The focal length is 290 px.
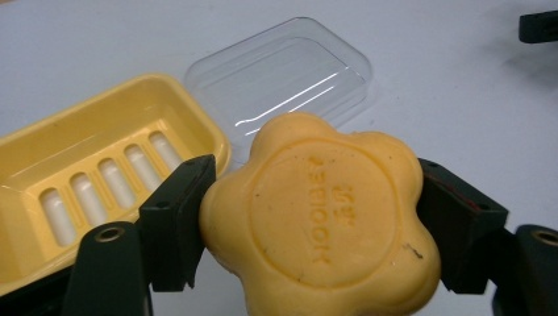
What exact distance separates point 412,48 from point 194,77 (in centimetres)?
26.7

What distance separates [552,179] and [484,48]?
0.181m

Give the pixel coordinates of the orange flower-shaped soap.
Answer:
(316, 211)

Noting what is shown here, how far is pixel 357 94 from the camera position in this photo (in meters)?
0.317

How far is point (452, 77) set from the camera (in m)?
0.328

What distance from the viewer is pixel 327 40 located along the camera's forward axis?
0.361m

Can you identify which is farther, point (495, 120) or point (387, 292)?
point (495, 120)

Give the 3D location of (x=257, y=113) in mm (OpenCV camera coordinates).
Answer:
(-23, -47, 302)

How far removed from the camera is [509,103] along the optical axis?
308 mm

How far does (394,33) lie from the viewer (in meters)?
0.366

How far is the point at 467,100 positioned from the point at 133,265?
14.02 inches

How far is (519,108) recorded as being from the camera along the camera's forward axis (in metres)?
0.304

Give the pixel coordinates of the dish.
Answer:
(86,178)

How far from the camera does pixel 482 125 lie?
0.293 m

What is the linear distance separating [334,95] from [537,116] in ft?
0.695

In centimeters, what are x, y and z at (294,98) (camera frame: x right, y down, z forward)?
(1.6, -6.6, 31.5)

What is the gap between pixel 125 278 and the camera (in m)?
0.053

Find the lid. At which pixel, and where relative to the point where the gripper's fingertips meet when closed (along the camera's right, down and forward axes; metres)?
(283, 79), offset (-0.005, -0.098, 0.214)

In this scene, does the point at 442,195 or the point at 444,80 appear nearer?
the point at 442,195

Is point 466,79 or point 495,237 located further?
point 466,79
